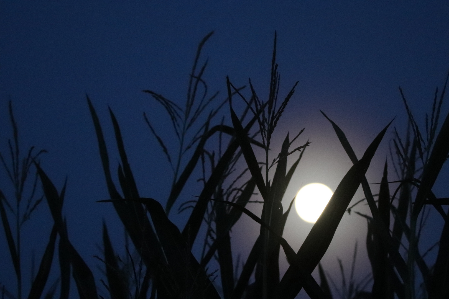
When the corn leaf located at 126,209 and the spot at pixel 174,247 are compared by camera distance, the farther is the corn leaf located at 126,209.
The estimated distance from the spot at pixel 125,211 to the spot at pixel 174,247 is 0.3 m.
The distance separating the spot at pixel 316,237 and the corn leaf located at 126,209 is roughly 0.6 m.
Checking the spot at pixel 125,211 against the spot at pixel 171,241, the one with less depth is the spot at pixel 171,241.
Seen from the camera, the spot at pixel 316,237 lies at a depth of 1.3 m.
